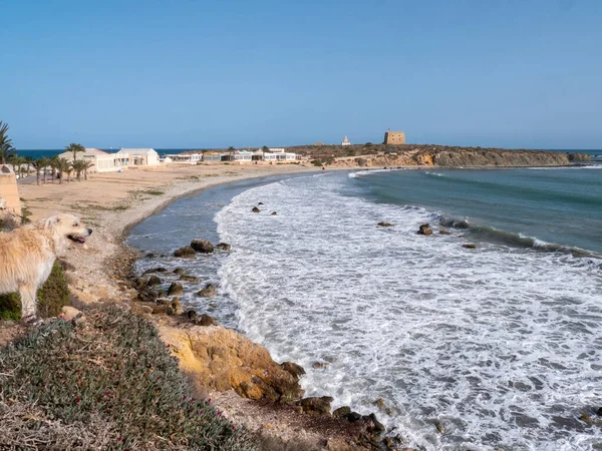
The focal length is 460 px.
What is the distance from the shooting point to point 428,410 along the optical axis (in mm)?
7617

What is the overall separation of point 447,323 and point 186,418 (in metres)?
8.30

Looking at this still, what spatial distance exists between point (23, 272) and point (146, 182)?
4339 centimetres

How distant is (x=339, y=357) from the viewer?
9.30m

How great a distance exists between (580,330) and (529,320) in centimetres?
110

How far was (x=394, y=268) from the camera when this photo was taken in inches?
640

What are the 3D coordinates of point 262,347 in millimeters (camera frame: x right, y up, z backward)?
(-717, -2261, -8516)

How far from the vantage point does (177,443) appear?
400cm

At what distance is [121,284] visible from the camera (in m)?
13.7

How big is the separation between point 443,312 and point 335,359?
405 cm

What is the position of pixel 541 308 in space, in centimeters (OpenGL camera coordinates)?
(642, -221, -1227)

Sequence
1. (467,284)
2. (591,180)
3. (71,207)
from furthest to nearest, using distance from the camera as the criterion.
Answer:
(591,180) → (71,207) → (467,284)

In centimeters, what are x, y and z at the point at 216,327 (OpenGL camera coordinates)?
(-156, -188, -845)

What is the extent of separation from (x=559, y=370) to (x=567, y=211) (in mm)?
26813

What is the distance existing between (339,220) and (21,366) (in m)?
23.8

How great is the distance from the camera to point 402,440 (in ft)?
22.3

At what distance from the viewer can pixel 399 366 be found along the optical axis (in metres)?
9.02

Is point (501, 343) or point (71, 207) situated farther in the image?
point (71, 207)

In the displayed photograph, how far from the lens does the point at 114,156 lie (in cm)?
6012

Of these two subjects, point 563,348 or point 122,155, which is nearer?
point 563,348

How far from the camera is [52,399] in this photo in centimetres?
367

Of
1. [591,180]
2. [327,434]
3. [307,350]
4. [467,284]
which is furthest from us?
[591,180]

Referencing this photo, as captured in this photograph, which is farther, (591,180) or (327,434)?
(591,180)
